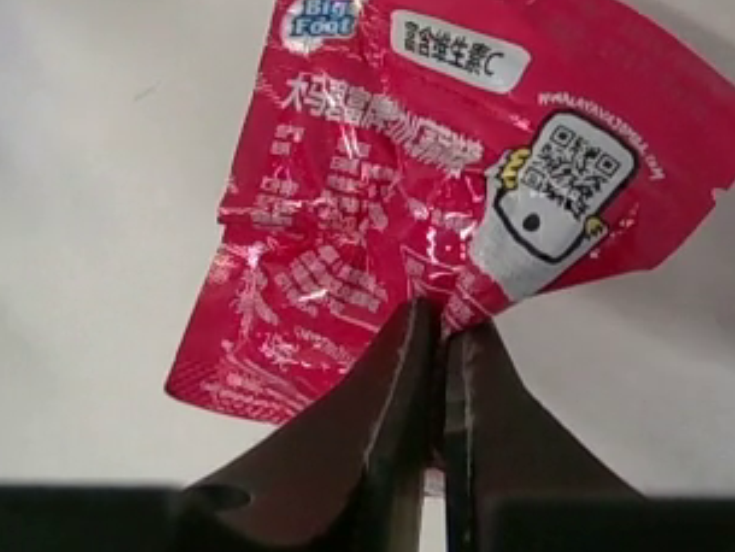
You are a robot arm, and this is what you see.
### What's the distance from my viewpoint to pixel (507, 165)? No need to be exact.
14 centimetres

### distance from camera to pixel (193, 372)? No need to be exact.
17 centimetres

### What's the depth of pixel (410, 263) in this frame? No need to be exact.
15 centimetres

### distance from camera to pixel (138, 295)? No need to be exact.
33 centimetres

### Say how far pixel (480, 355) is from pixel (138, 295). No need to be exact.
23 centimetres

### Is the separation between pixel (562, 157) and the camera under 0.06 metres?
nope

